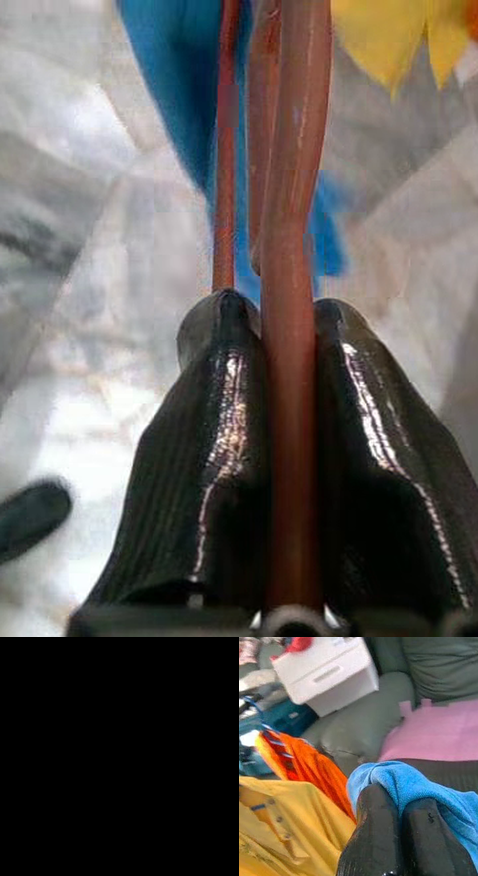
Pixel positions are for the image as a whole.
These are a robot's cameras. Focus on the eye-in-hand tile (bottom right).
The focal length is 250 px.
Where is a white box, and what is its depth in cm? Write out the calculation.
Location: (328, 668)
Edges: (287, 692), (369, 652)
Size in the image = sqrt((369 - 287)^2 + (692 - 652)^2) = 91 px
Physical size ≈ 35.2 cm
Depth = focal length * physical size / size in the image = 250 * 35.2 / 91 = 96.7 cm
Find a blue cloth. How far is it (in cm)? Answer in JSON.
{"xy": [427, 792], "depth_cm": 8.7}
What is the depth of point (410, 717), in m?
1.010
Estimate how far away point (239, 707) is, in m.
0.527
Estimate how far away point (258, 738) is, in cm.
57.8
